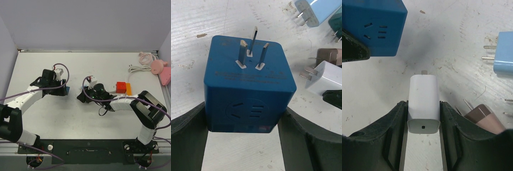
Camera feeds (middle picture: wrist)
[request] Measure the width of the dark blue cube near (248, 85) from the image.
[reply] Probably around 5.8 centimetres.
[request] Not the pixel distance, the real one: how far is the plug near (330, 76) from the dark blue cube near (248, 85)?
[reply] Estimated: 11.1 centimetres.
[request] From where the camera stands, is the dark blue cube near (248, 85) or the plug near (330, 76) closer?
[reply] The dark blue cube is nearer the lens.
